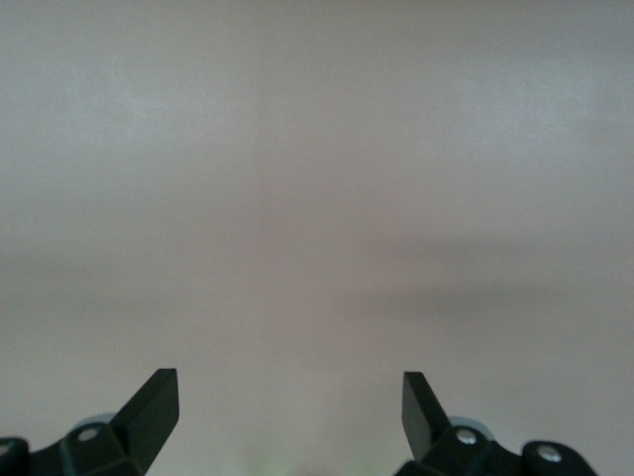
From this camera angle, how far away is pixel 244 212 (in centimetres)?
56.3

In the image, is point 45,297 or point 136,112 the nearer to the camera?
point 136,112

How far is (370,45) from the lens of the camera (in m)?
0.52

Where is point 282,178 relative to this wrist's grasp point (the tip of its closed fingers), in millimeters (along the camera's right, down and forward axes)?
(-42, -148, 390)

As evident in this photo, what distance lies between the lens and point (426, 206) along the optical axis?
56.9 cm

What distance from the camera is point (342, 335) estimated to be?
60.5 centimetres

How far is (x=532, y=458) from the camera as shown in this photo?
0.09 metres

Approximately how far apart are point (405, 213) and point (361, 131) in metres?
0.14

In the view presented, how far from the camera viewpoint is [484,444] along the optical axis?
10.0 centimetres

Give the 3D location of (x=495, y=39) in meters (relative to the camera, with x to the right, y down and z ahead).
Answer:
(0.244, -0.277, 0.526)

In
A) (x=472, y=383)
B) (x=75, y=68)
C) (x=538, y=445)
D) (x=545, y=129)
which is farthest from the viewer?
(x=472, y=383)

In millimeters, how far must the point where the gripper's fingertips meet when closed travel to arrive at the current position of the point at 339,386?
494

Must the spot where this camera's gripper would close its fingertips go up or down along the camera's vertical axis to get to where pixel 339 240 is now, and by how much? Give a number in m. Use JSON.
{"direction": "up", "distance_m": 0.058}

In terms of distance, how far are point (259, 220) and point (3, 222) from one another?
0.37m

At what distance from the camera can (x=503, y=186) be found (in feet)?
1.86

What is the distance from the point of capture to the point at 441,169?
0.56 metres

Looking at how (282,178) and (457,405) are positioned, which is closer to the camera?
(282,178)

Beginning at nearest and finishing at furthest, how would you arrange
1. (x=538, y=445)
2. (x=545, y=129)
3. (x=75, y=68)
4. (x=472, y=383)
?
(x=538, y=445), (x=75, y=68), (x=545, y=129), (x=472, y=383)

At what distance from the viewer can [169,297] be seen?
23.04 inches

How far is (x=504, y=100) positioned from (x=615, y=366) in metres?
0.47

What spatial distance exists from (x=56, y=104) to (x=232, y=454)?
0.60m

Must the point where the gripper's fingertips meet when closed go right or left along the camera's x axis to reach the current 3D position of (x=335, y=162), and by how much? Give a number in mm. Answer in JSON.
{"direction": "right", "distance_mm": 33}

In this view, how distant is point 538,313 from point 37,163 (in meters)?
0.79

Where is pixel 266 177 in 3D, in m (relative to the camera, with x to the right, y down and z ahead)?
(-0.076, -0.090, 0.553)

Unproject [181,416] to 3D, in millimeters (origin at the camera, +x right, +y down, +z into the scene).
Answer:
(-227, 292, 626)

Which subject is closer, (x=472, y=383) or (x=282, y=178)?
(x=282, y=178)

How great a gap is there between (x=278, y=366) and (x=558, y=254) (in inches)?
18.54
